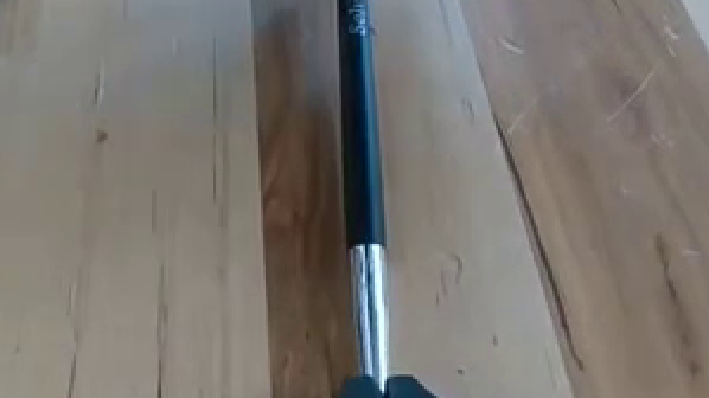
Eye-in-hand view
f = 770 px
(1) distance camera point x=617, y=202
In millimetres, please. Roughly is fine.
Solution: 104 millimeters
(2) Find the distance between point x=174, y=351 and the camera. In millimetres, please. Roughly is fine.
Solution: 91 millimeters
(3) I'd like the distance from the camera to point x=473, y=195. In millimetres, please. Roughly is fine.
Solution: 106 millimeters
(4) Camera distance of point x=470, y=162 in millimetres? Roughly is fine.
Solution: 109 millimeters
(5) i need the depth for point x=506, y=190
In millimetres, please. Roughly is fine.
Solution: 107 millimeters
(6) Tell me how far into the scene point x=439, y=200 sits, measured from the camera. In millimetres, please. Roughly is fine.
Solution: 105 millimeters
